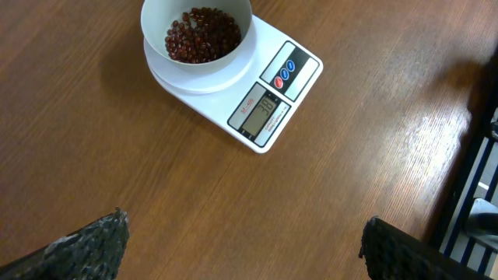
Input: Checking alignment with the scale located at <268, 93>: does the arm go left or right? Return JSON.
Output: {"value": "right"}
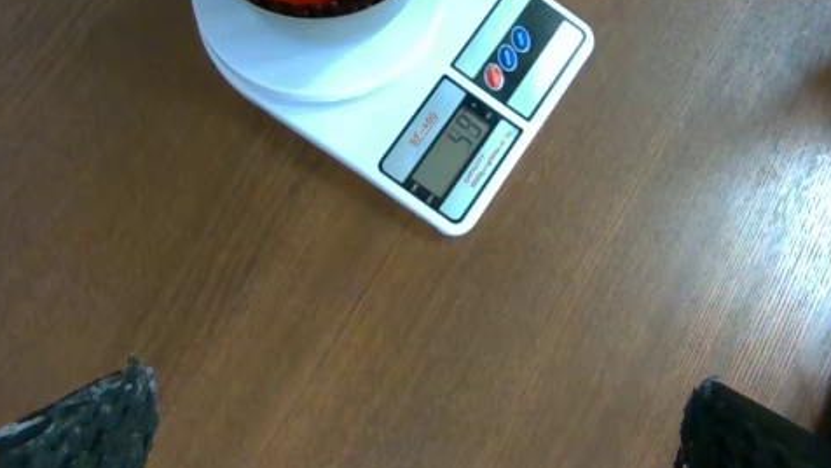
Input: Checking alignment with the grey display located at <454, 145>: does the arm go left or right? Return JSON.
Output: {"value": "right"}
